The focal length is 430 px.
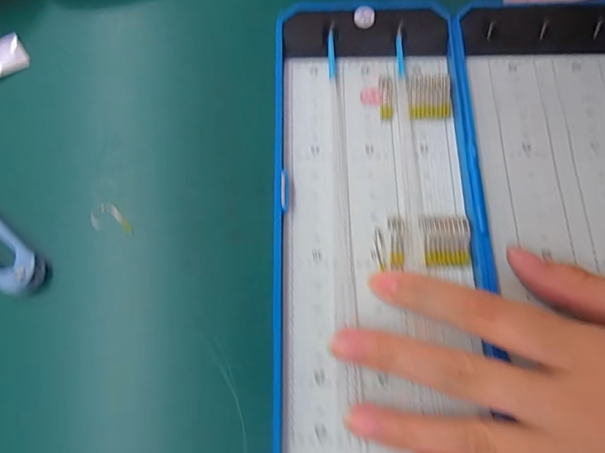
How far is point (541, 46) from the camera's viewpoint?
0.728 feet

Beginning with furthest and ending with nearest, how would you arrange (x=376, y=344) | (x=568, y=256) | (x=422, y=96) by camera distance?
1. (x=422, y=96)
2. (x=568, y=256)
3. (x=376, y=344)

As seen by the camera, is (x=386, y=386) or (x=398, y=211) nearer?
(x=386, y=386)

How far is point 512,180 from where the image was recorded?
0.20 metres

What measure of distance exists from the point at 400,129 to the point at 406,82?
0.03m

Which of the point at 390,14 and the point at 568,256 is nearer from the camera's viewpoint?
the point at 568,256

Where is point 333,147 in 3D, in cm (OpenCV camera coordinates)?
(1.5, -3.7, 20.6)

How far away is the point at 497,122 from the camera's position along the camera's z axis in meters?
0.21

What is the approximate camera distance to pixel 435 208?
0.640 ft

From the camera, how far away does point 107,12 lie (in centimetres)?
26.1

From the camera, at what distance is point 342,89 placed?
0.708 feet

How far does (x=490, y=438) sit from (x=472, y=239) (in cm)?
7.7

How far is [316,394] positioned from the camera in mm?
171

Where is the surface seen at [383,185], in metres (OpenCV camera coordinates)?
(0.037, -0.019, 0.199)

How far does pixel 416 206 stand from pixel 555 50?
0.366 feet

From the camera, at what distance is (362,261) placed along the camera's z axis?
7.45 inches

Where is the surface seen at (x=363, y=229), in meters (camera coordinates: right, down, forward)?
(0.027, 0.002, 0.194)

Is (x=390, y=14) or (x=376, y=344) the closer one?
(x=376, y=344)

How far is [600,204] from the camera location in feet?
0.66

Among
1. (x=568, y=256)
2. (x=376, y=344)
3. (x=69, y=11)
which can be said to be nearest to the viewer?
(x=376, y=344)

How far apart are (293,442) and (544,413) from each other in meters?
0.09

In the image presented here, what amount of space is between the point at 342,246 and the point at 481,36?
131 millimetres

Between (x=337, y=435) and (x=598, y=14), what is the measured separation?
237mm
